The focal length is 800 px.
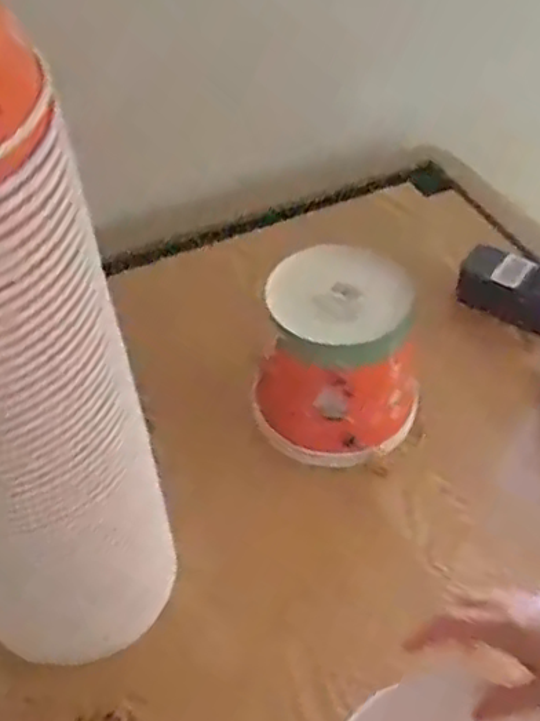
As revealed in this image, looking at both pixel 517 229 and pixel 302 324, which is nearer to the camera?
pixel 302 324

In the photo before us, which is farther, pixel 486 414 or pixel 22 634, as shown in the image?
pixel 486 414

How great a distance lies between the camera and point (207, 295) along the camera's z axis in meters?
1.03

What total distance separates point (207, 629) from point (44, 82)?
43.8 centimetres

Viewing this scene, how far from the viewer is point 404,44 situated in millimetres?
892

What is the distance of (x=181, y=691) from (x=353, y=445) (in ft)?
0.87

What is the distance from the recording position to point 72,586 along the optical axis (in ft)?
1.95

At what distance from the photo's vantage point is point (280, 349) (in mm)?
696

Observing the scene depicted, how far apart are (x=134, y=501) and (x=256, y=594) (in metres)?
0.14

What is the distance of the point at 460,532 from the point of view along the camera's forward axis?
0.71 metres

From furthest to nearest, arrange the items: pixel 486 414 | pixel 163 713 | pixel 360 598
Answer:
pixel 486 414
pixel 360 598
pixel 163 713

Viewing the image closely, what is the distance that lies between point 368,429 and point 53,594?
30.9 cm

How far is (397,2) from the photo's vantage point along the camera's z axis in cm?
84.6

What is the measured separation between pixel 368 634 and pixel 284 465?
0.588 ft

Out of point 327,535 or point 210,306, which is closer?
point 327,535

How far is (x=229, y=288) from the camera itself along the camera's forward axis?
1.02m

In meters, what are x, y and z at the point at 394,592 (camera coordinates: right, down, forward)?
(0.108, 0.201, 0.674)

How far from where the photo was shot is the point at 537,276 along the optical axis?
87.2 centimetres

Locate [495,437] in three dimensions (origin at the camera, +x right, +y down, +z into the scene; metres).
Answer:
(0.222, 0.076, 0.770)

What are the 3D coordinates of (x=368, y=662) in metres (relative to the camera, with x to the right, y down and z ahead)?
(0.081, 0.247, 0.633)

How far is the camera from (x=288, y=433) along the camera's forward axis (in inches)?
29.62

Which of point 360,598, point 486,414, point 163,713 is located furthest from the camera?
point 486,414

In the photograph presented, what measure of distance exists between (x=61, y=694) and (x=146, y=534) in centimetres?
13.5
